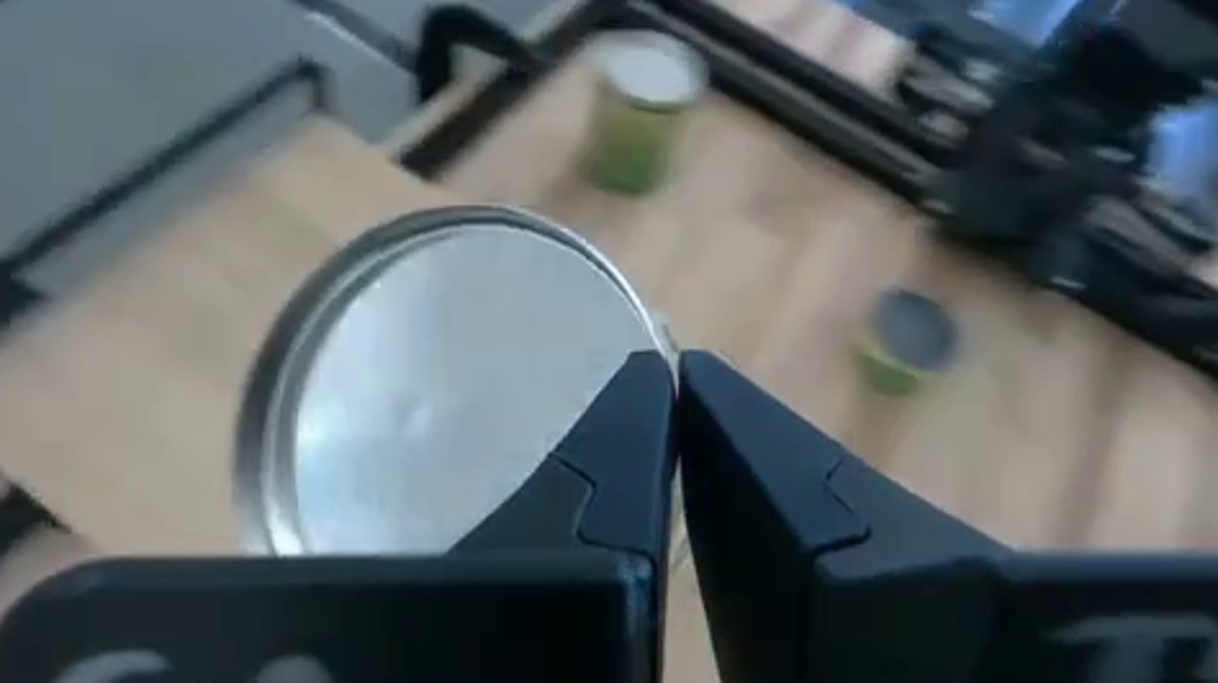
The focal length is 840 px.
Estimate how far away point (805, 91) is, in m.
0.70
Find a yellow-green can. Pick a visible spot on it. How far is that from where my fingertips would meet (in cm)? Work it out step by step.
Where the fingertips would meet: pixel (671, 390), depth ≈ 11.0 cm
Yellow-green can: pixel (651, 68), depth ≈ 55.4 cm
Forward = object depth - fingertip depth = 55.4 - 11.0 = 44.4 cm
Right of the fingertips ≈ 2.8 cm
Down from the fingertips ≈ -13.6 cm
Straight-line distance = √(forward² + right² + down²) = √(44.4² + 2.8² + (-13.6)²) = 46.5 cm
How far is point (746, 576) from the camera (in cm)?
7.4
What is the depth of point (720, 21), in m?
0.72
